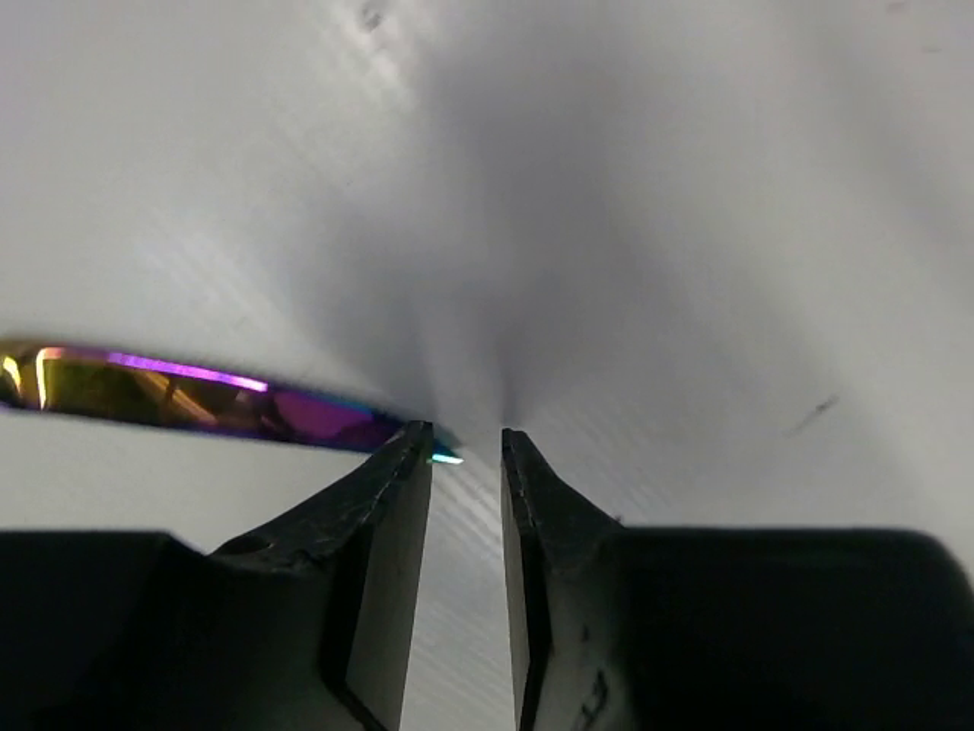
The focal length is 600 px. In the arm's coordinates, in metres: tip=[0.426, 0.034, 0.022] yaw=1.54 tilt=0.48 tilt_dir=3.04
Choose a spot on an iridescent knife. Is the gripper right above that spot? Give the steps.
Iridescent knife: pixel (58, 379)
Spot straight below the gripper: (462, 421)
Gap right in the image: about -0.102 m
Gap up in the image: about 0.012 m
Image right, in the arm's axes = (cos(yaw), sin(yaw)) = (cos(1.54), sin(1.54)) = (0.031, 1.000)
Image up, in the arm's axes = (-sin(yaw), cos(yaw)) = (-1.000, 0.031)
Move = gap right * image right + gap up * image up = -0.102 * (0.031, 1.000) + 0.012 * (-1.000, 0.031) = (-0.015, -0.102) m
Goal = tip + move = (0.426, 0.034) + (-0.015, -0.102) = (0.411, -0.068) m
Distance to move = sqrt((-0.015)^2 + (-0.102)^2) = 0.103 m
Lined up (within 0.02 m)? 0.103 >= 0.02, so no
